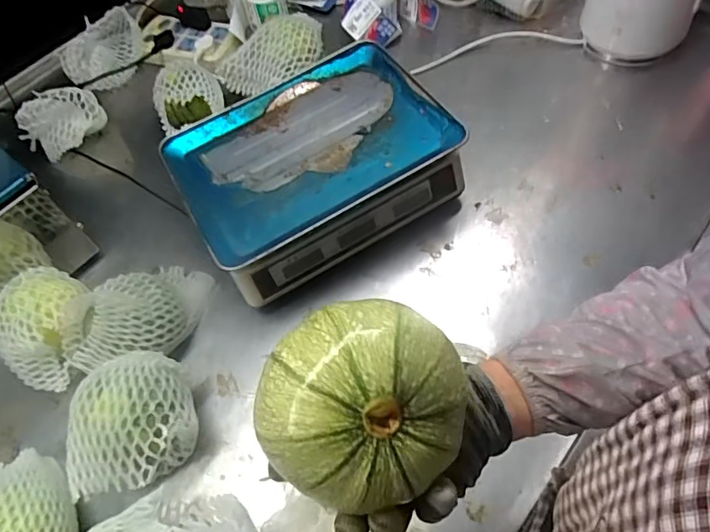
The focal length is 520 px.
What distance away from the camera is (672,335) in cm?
35.1

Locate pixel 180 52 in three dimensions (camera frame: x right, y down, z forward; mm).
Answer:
(-299, -365, 891)

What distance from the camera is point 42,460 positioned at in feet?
1.822

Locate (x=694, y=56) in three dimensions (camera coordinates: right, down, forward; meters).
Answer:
(0.509, -0.314, 0.781)

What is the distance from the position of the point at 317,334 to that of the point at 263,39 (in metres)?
0.653

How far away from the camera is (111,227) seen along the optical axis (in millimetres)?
749

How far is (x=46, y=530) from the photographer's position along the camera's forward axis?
480 mm

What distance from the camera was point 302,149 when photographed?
25.29 inches

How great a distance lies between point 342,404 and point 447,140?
1.424ft

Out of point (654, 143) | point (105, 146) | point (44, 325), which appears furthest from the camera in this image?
point (105, 146)

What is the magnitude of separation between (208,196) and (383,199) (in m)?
0.208

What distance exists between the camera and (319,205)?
59.6 centimetres

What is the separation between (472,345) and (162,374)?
1.109ft

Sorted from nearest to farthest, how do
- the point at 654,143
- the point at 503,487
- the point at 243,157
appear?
the point at 503,487 → the point at 243,157 → the point at 654,143

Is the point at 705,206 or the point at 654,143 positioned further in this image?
the point at 654,143

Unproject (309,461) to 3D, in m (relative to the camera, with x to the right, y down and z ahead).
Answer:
(-0.022, 0.095, 0.253)

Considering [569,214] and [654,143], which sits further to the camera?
[654,143]

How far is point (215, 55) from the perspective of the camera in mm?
863

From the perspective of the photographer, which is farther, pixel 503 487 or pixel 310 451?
pixel 503 487

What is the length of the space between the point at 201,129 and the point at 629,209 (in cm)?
56.1

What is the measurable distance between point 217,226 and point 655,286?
0.436 metres

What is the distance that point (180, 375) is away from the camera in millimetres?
551

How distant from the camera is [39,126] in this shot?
776 millimetres
